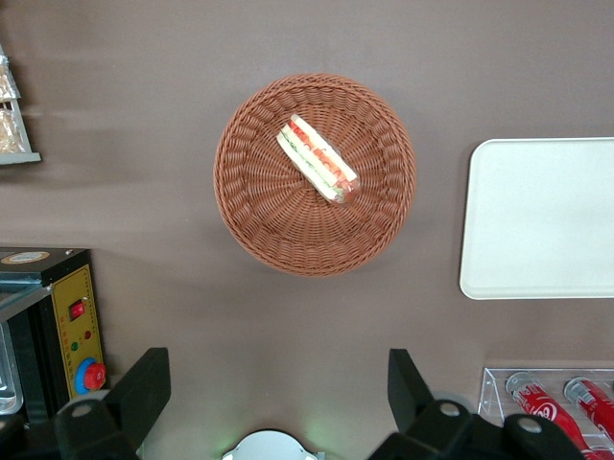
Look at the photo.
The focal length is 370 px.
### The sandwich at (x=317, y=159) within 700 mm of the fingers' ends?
yes

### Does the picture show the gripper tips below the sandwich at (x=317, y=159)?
yes

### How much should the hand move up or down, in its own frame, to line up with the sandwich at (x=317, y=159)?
96 mm up

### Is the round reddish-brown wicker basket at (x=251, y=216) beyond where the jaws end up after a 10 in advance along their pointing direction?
yes

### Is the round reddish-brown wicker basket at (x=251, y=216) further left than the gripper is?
yes

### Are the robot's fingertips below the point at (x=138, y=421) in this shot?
no

